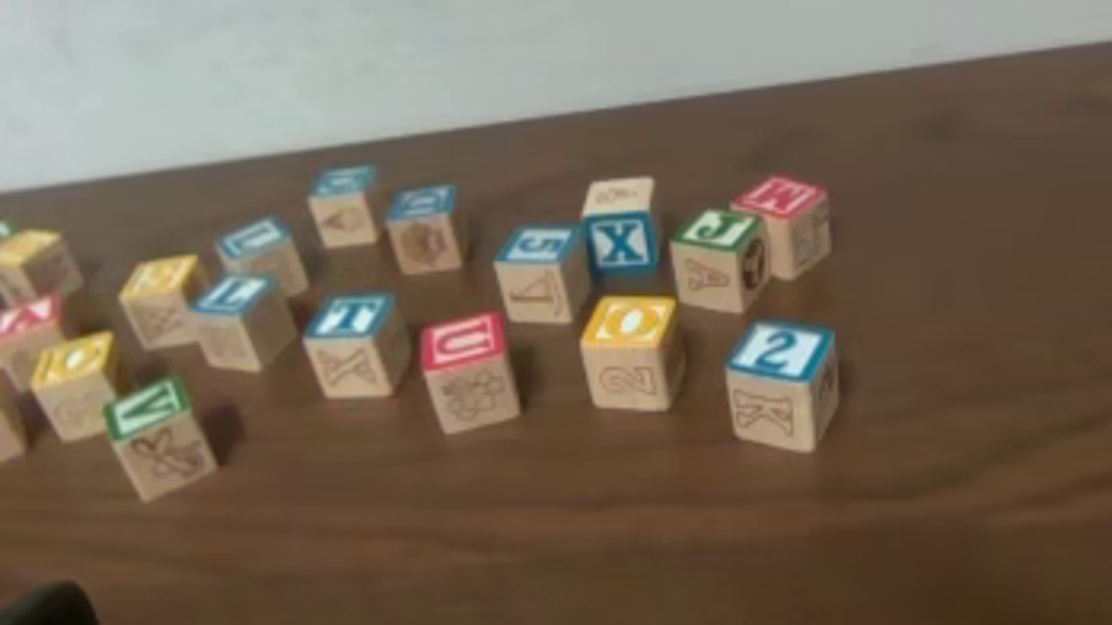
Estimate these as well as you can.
the small green-lettered wooden cube at [154, 435] width (real): 0.029 meters
distance camera to the small green-lettered wooden cube at [154, 435]: 0.377 meters
